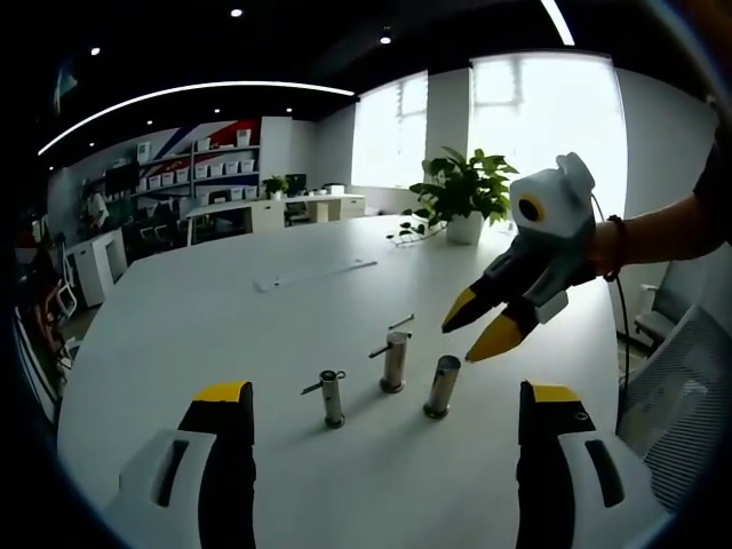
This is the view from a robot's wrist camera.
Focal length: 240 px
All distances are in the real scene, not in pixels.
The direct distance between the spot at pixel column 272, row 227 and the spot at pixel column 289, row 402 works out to 284.0 cm.
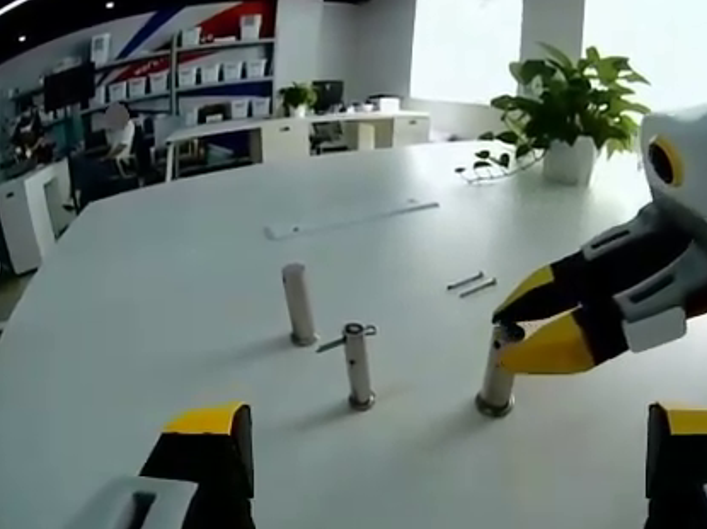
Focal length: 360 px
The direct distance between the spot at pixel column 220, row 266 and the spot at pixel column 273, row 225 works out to 13.7 cm.
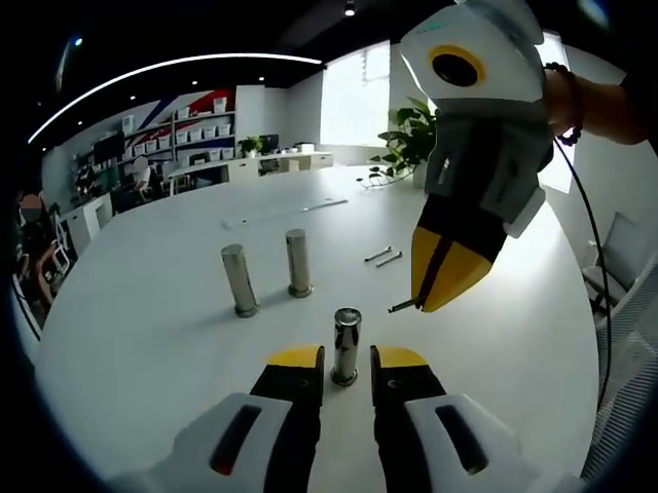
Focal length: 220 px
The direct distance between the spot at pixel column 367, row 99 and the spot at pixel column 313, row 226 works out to 358.1 cm.
